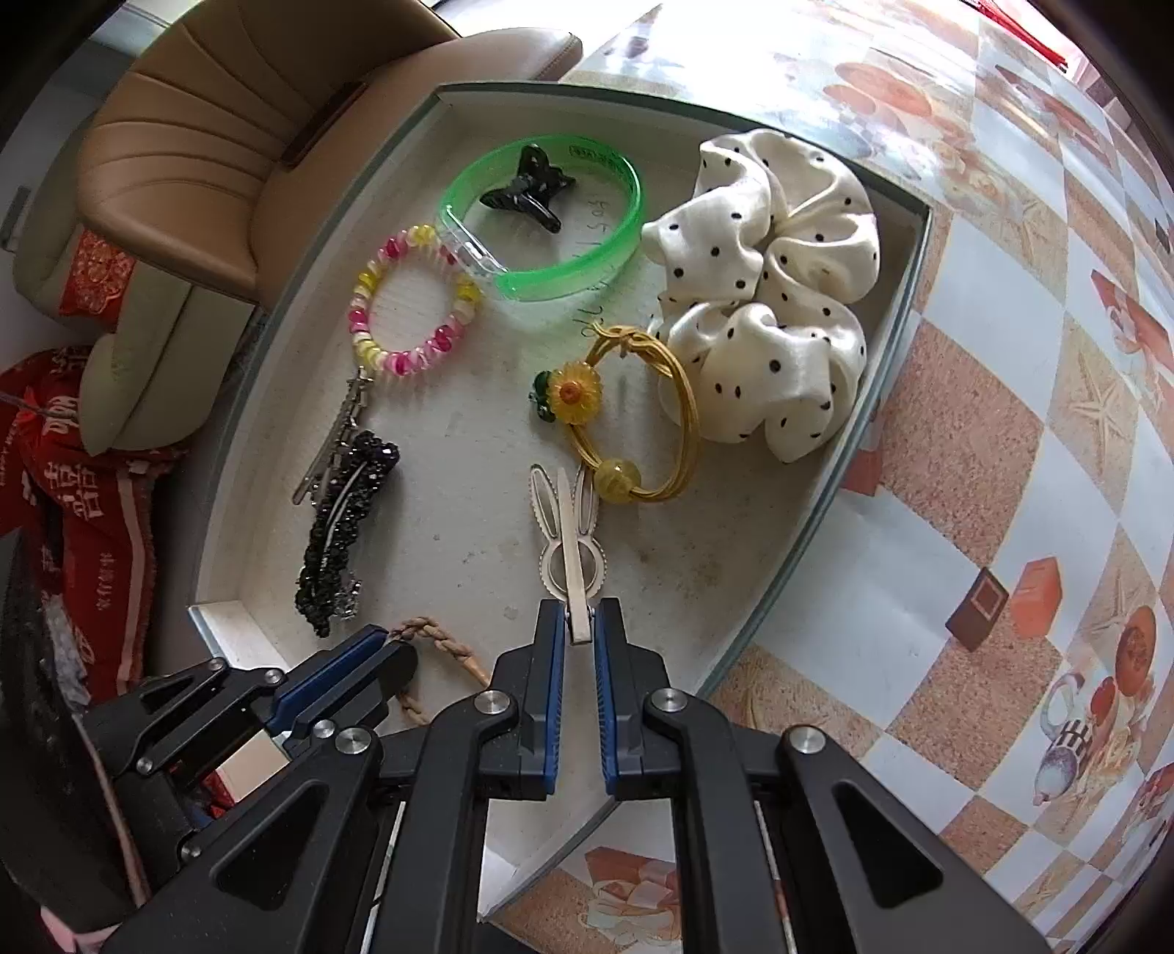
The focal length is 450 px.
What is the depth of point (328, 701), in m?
0.118
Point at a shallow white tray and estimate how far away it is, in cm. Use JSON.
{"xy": [450, 544], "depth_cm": 15.4}
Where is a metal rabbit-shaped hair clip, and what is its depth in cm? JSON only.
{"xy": [564, 514], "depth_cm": 13.3}
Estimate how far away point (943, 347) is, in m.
0.110
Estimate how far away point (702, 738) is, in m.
0.069
